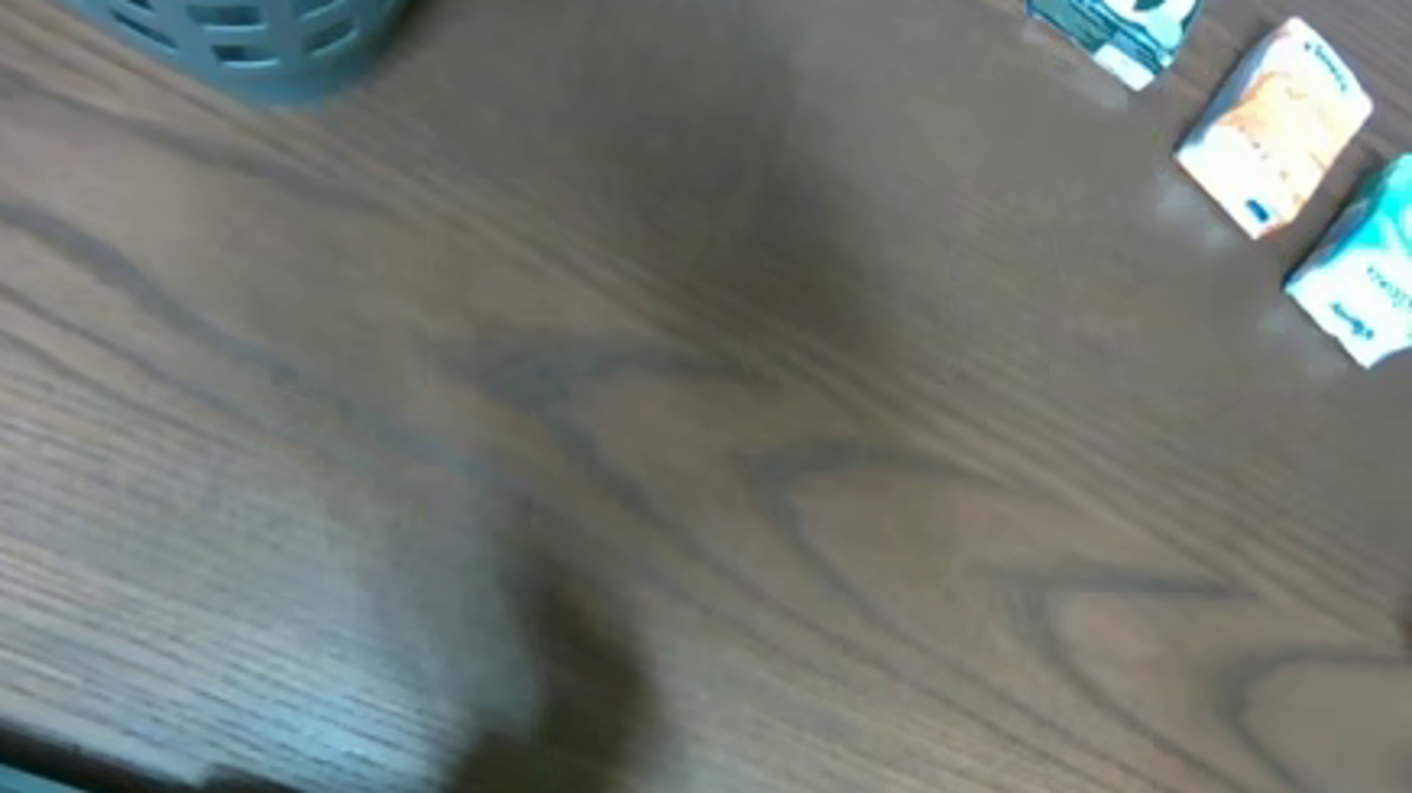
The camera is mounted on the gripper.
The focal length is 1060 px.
Could you tell me how long the yellow snack bag is in the real world?
0.076 metres
Is the yellow snack bag small enough across to fit a 0.071 metres opening?
yep
distance camera the yellow snack bag
0.424 metres
